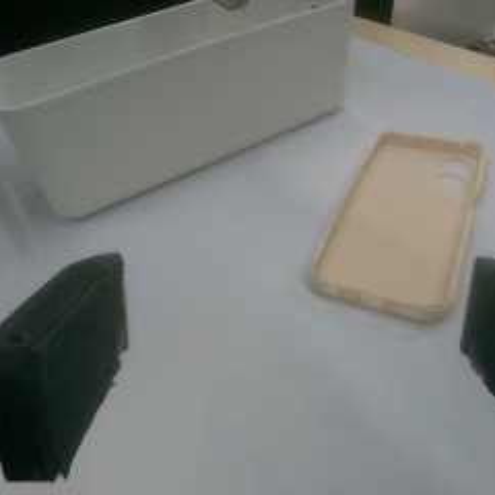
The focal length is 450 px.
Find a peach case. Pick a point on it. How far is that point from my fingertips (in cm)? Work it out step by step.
Where the fingertips would meet: at (288, 273), depth ≈ 11.2 cm
Peach case: at (401, 221), depth ≈ 29.3 cm
Forward = object depth - fingertip depth = 29.3 - 11.2 = 18.1 cm
Right of the fingertips ≈ 8.8 cm
Down from the fingertips ≈ -2.3 cm
Total distance = √(forward² + right² + down²) = √(18.1² + 8.8² + (-2.3)²) = 20.3 cm
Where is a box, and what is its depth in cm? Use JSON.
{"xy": [168, 97], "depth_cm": 30.4}
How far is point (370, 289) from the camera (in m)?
0.256
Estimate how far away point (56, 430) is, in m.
0.069
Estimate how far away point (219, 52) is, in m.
0.305
